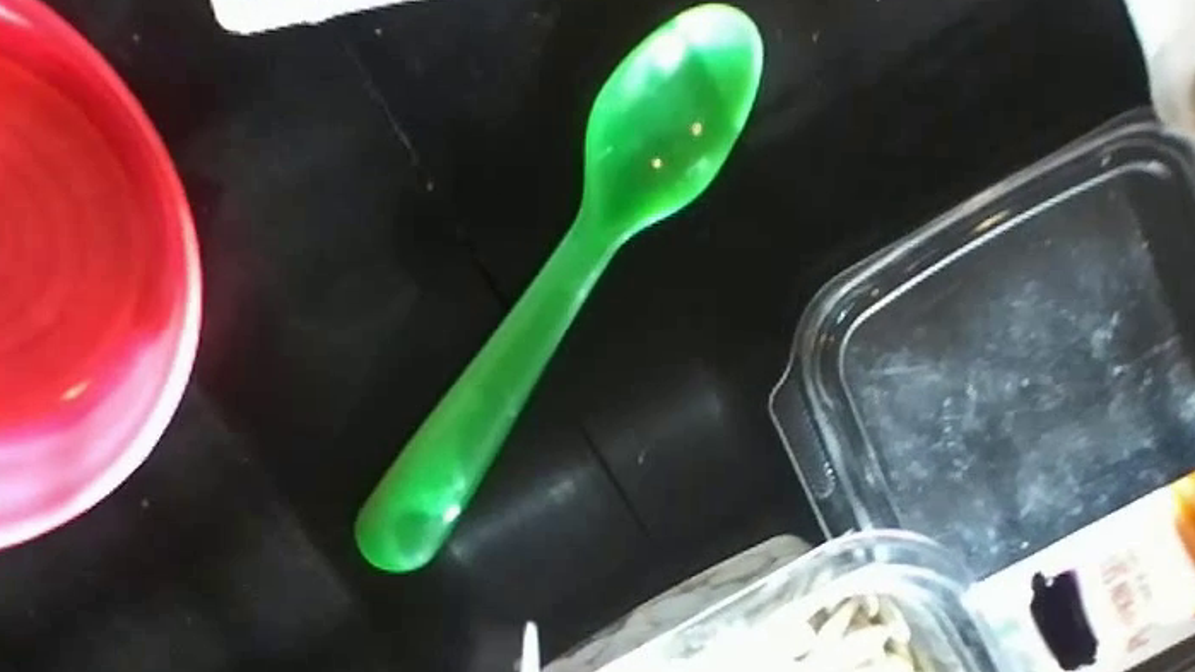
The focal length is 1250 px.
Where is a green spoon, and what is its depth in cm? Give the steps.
Location: (565, 279)
Edge pixels: (410, 572), (731, 5)
Span in the image = √((731 − 410)² + (572 − 5)²) = 652 px
Real span ≈ 16.1 cm
Depth = focal length × real span ÷ span in the image = 1250 × 16.1 ÷ 652 = 30.9 cm
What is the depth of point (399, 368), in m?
0.314
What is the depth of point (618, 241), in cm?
31.1
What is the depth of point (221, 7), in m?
0.277
